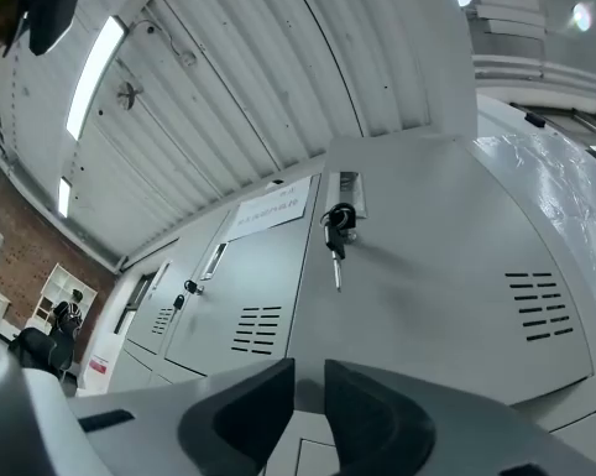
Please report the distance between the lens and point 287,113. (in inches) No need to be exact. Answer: 51 in.
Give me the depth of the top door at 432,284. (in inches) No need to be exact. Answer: 6 in.
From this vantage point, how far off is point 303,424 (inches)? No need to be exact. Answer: 4 in.
